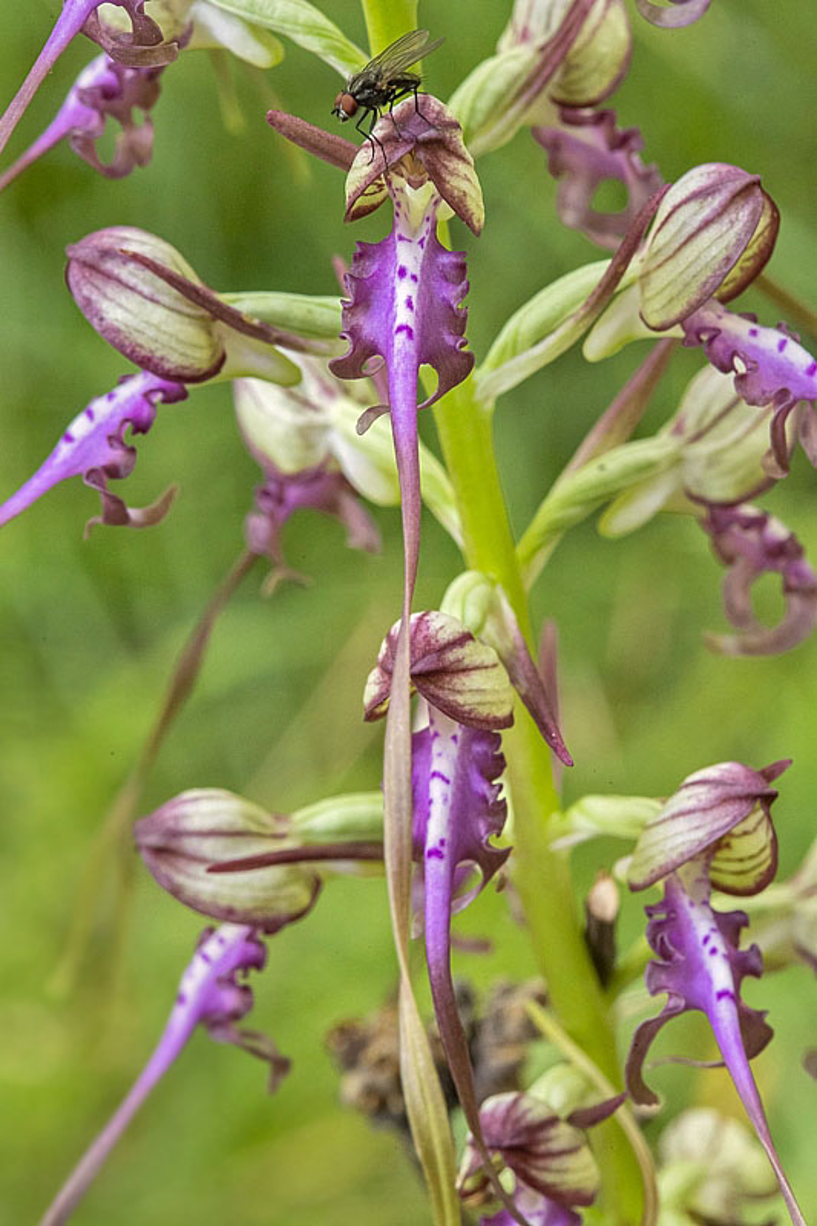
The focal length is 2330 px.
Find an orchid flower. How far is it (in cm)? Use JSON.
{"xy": [451, 797], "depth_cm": 13.5}
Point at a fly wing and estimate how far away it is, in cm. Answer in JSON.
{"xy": [400, 55], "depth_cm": 13.8}
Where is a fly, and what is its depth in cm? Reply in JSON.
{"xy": [385, 81], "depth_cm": 13.9}
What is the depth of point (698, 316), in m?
0.148
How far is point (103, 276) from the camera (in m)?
0.150
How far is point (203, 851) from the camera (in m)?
0.156
